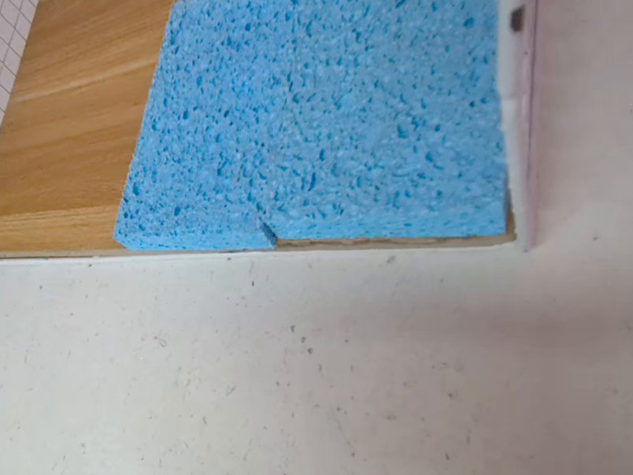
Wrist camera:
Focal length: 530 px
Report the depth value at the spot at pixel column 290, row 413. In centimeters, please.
19.6 cm
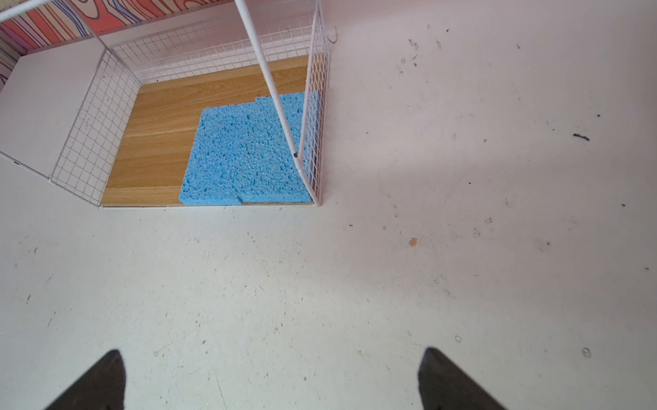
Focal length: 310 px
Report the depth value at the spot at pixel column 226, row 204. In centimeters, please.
33.1 cm
